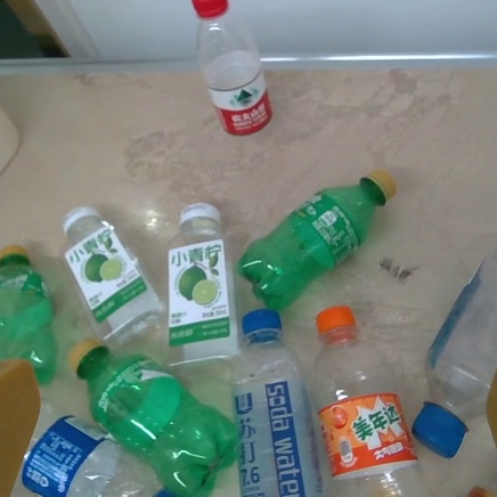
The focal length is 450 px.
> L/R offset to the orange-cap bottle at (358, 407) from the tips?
Roughly 63 mm to the right.
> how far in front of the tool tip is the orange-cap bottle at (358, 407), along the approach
Still 138 mm.
